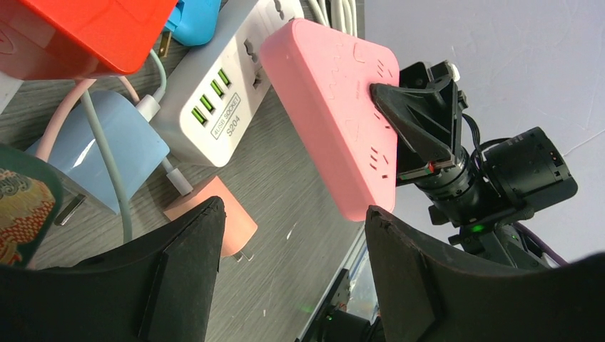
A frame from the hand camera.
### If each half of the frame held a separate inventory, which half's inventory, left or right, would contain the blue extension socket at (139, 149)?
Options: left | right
left

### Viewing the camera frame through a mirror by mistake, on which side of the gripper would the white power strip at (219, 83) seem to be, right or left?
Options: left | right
right

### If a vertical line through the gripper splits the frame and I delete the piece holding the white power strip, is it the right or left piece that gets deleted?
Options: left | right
left

